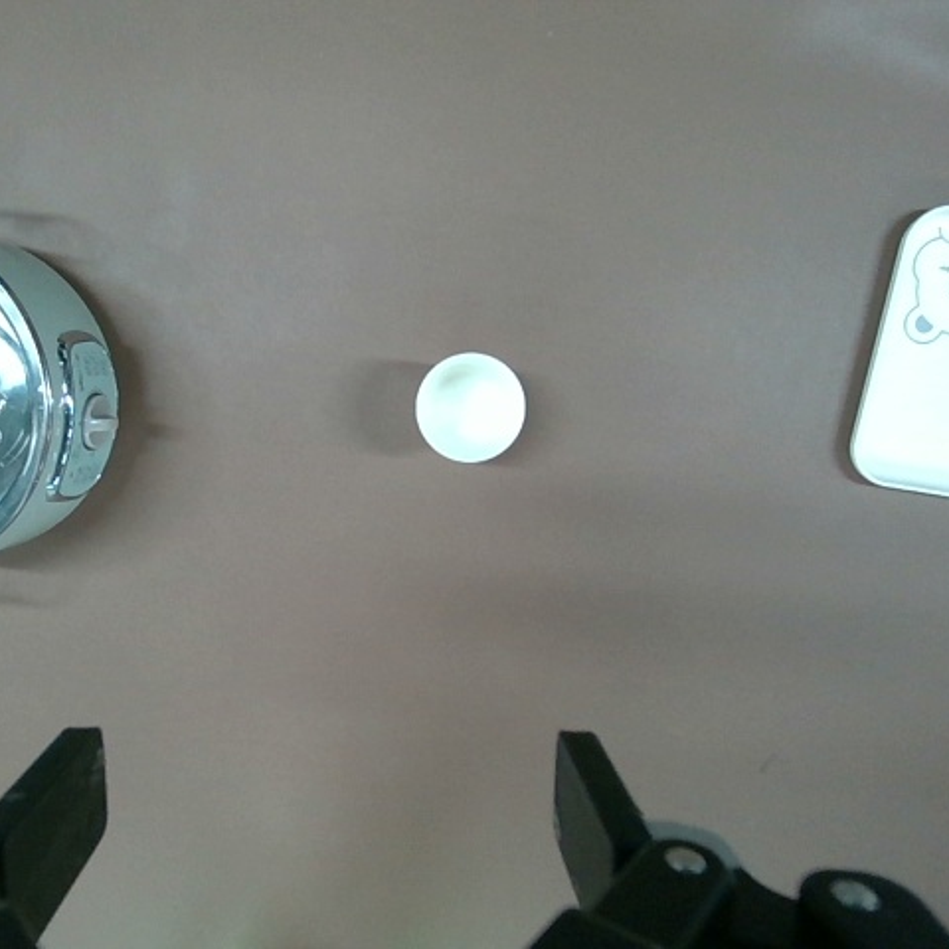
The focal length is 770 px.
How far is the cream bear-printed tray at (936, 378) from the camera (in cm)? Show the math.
True size ≈ 22.0 cm
Opposite edges: (926, 212), (926, 493)
Size in pixels = 493 - 212 = 281 px
Distance = focal length · true size / size in pixels = 770 · 22.0 / 281 = 60.3 cm
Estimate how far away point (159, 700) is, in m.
0.664
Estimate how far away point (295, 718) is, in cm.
66.2
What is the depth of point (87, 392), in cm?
53.7
